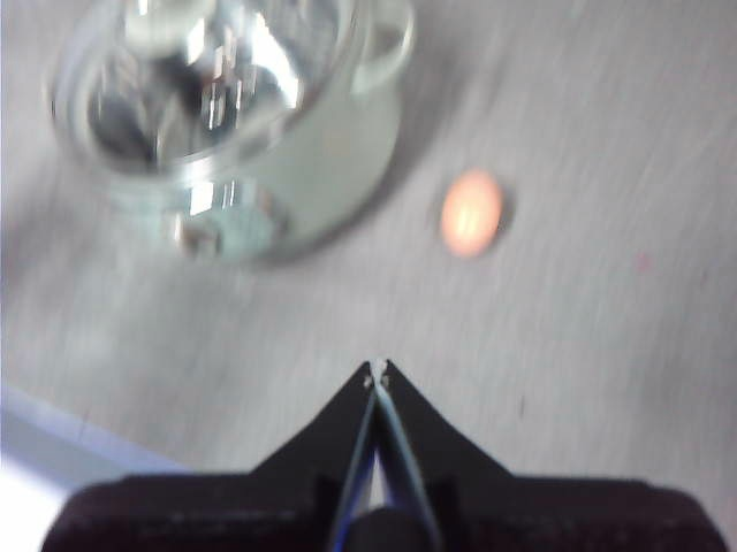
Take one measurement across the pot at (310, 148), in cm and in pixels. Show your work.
True size ≈ 25.2 cm
Edge pixels: (54, 131), (399, 131)
Apparent size = 399 - 54 = 345 px
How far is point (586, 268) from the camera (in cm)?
37.0
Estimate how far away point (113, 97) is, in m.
0.419
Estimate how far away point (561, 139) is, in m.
0.416
